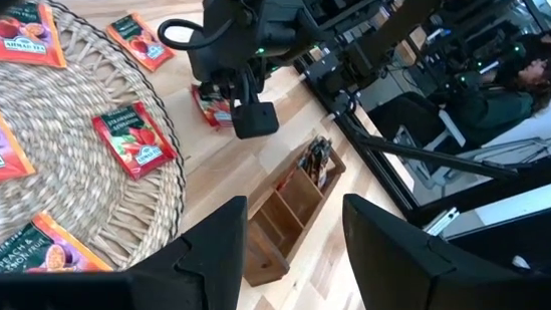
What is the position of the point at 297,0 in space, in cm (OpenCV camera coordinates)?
(1.9, -13.6, 28.5)

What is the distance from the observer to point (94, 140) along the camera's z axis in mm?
312

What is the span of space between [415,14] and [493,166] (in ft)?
1.055

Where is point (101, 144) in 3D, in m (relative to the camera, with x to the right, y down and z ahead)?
(-0.171, -0.010, 0.315)

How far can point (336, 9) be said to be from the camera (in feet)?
0.964

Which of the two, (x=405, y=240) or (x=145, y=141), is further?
(x=145, y=141)

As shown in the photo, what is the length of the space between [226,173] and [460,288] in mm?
389

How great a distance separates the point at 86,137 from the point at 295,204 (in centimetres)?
29.1

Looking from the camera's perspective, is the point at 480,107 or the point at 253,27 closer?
the point at 253,27

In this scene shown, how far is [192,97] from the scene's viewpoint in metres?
0.447

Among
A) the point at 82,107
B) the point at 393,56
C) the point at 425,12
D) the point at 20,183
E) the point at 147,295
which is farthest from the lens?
the point at 393,56

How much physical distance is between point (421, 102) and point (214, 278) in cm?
201.1

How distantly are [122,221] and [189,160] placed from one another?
0.116 metres

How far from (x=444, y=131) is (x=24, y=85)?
1862 mm

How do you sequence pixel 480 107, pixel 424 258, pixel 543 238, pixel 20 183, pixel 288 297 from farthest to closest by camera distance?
pixel 543 238 → pixel 480 107 → pixel 288 297 → pixel 20 183 → pixel 424 258

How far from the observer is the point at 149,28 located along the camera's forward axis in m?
0.445

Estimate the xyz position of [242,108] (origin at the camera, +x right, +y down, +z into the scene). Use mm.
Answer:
(-39, -54, 382)

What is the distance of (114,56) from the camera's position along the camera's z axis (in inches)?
14.88

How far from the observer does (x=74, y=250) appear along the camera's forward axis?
25.7 cm

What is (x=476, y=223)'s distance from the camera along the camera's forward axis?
2.880 meters

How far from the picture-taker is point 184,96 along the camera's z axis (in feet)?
1.435

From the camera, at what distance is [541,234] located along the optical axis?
7.857ft

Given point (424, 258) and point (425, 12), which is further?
point (425, 12)
